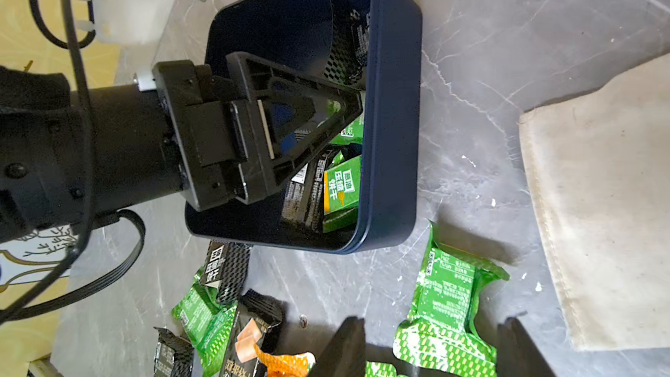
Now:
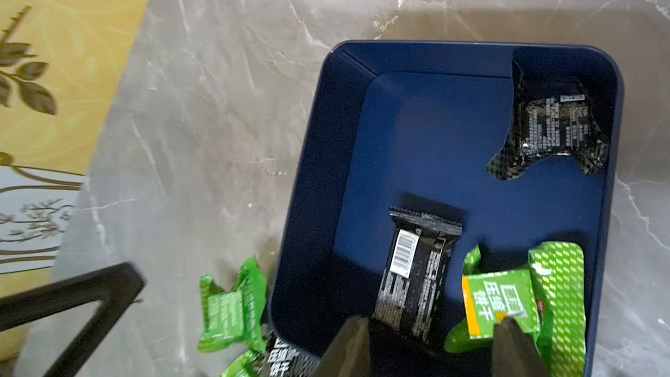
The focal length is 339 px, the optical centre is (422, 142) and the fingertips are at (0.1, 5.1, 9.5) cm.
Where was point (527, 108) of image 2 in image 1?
[354, 26]
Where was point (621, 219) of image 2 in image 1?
[434, 90]
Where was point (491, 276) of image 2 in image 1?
[338, 167]
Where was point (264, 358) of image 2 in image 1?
[205, 274]
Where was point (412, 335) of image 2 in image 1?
[303, 225]
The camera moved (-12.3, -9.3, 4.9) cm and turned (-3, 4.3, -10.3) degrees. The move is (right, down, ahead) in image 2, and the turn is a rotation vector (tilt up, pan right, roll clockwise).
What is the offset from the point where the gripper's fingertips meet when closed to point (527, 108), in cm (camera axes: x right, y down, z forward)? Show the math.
In image 1: (354, 26)
Lens distortion: small
Without the rotation = (354, 26) rotated by (3, -4.3, 10.3) degrees = (350, -9)
Disparity in x = 350 - 527 = -177 px
Pixels from centre = 350 - 422 = -72 px
Depth = (focal length × move right - pixels from centre × move ahead) / disparity = (339 × (-12.3) - (-72) × 4.9) / (-177) = (-4169.7 - (-352.8)) / (-177) = -3816.9 / (-177) = 21.6 cm
Right of the camera ≈ 6.7 cm
Down from the camera ≈ -2.0 cm
Offset = (right, down, depth) - fingertips = (6.7, -2.0, 21.6) - (0.1, 5.1, 9.5) = (6.6, -7.1, 12.1) cm
Between the fingers? no
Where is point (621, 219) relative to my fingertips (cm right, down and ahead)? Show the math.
In image 1: (434, 90)
Lens distortion: small
Without the rotation = (434, 90) rotated by (3, -4.3, 10.3) degrees = (419, 73)
Disparity in x = 419 - 621 = -202 px
Pixels from centre = 419 - 422 = -3 px
Depth = (focal length × move right - pixels from centre × move ahead) / disparity = (339 × (-12.3) - (-3) × 4.9) / (-202) = (-4169.7 - (-14.7)) / (-202) = -4155 / (-202) = 20.6 cm
Right of the camera ≈ 12.1 cm
Down from the camera ≈ 4.3 cm
Offset = (right, down, depth) - fingertips = (12.1, 4.3, 20.6) - (0.1, 5.1, 9.5) = (12.0, -0.8, 11.1) cm
Between the fingers? no
